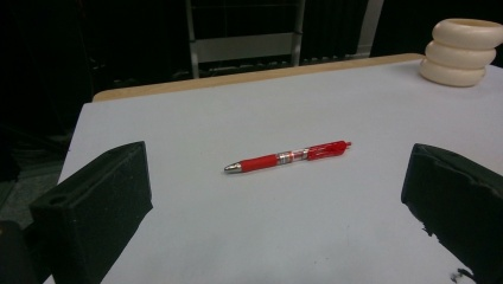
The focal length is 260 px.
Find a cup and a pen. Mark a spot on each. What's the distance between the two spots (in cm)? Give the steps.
Cup: pixel (459, 51), depth: about 43.0 cm
Pen: pixel (332, 149), depth: about 28.7 cm
Offset across the image: about 30.6 cm
Depth offset = 43.0 - 28.7 = 14.3 cm
Total distance = sqrt(offset across the image^2 + depth offset^2) = sqrt(30.6^2 + 14.3^2) = 33.8 cm
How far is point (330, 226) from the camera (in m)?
0.21
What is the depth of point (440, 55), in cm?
45.1
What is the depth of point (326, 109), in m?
0.38
